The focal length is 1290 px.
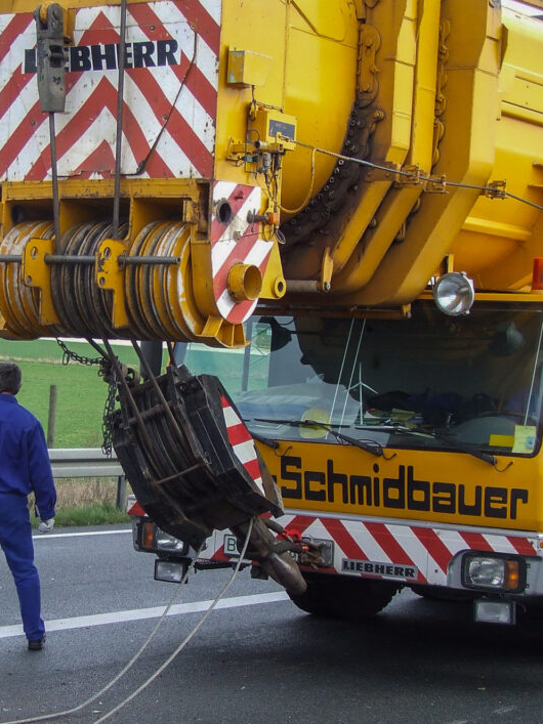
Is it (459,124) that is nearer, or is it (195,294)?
(195,294)

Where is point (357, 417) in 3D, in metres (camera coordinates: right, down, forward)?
(0.47, 0.30, 7.11)

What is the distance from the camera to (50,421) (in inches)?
643

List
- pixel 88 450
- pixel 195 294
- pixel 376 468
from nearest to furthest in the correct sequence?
pixel 195 294 < pixel 376 468 < pixel 88 450

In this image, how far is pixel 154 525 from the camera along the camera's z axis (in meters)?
7.16

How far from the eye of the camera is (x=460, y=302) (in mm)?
6794

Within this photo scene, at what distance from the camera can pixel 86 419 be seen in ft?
119

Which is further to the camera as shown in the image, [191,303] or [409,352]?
[409,352]

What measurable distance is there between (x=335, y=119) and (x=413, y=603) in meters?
4.18

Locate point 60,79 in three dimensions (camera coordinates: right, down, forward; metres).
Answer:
(-0.99, -1.33, 6.10)

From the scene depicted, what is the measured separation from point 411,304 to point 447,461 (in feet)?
3.34

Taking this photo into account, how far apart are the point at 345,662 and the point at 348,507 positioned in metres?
1.03

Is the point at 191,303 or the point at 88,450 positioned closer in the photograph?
the point at 191,303

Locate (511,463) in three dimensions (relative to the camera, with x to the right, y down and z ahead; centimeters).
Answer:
(122, 51, 656)

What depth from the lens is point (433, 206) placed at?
7.00m

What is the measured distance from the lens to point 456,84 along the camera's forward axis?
696 centimetres

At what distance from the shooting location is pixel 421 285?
713 cm

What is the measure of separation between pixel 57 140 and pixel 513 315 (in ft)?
8.52

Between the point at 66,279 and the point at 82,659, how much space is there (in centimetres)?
235

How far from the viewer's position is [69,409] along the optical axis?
40.0m

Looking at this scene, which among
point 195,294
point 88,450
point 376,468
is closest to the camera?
point 195,294

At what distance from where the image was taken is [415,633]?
27.1 ft

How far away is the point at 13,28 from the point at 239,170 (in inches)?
58.5
